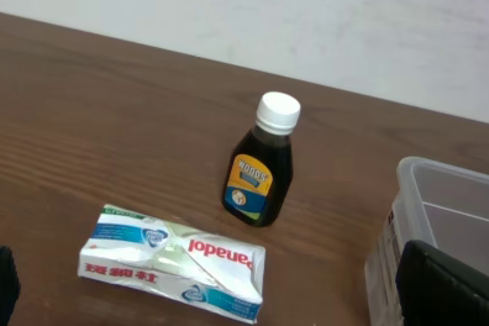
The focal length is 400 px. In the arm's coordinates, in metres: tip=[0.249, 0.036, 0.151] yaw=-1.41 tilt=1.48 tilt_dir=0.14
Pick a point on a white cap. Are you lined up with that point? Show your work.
White cap: at (275, 115)
Going straight down, the gripper lands: below the image
Gap right in the image: about 0.068 m
Gap up in the image: about 0.187 m
Image right, in the arm's axes = (cos(yaw), sin(yaw)) = (cos(-1.41), sin(-1.41)) = (0.160, -0.987)
Image up, in the arm's axes = (-sin(yaw), cos(yaw)) = (0.987, 0.160)
Move = gap right * image right + gap up * image up = 0.068 * (0.160, -0.987) + 0.187 * (0.987, 0.160) = (0.195, -0.037) m
Target = tip + move = (0.249, 0.036) + (0.195, -0.037) = (0.444, -0.001) m
Length of the move = sqrt(0.195^2 + (-0.037)^2) = 0.198 m
Lined up (within 0.02 m)? 0.198 >= 0.02, so no
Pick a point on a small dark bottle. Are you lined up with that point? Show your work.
Small dark bottle: at (259, 175)
Going straight down, the gripper lands: below the image
Gap right in the image: about 0.070 m
Gap up in the image: about 0.182 m
Image right, in the arm's axes = (cos(yaw), sin(yaw)) = (cos(-1.41), sin(-1.41)) = (0.160, -0.987)
Image up, in the arm's axes = (-sin(yaw), cos(yaw)) = (0.987, 0.160)
Move = gap right * image right + gap up * image up = 0.070 * (0.160, -0.987) + 0.182 * (0.987, 0.160) = (0.191, -0.040) m
Target = tip + move = (0.249, 0.036) + (0.191, -0.040) = (0.440, -0.004) m
Length of the move = sqrt(0.191^2 + (-0.040)^2) = 0.195 m
Lined up (within 0.02 m)? 0.195 >= 0.02, so no
